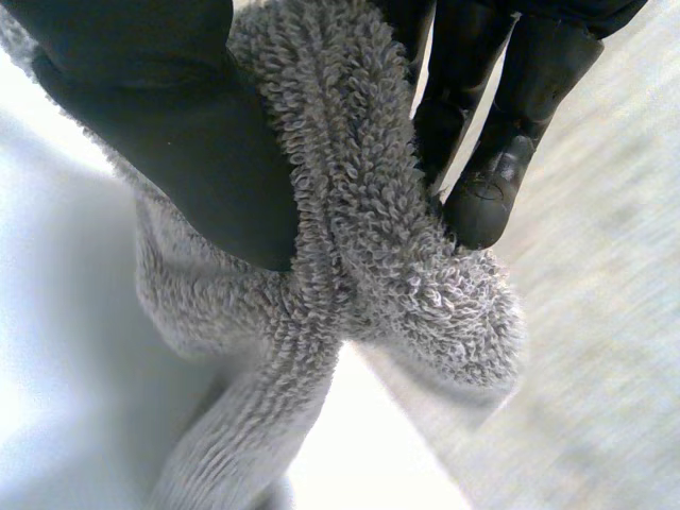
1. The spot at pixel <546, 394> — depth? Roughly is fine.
52 cm or so.
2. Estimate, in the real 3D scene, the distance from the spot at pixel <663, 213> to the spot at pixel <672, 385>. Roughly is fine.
Best guess: 20 cm.
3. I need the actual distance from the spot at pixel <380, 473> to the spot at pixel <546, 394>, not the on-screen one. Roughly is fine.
Around 23 cm.
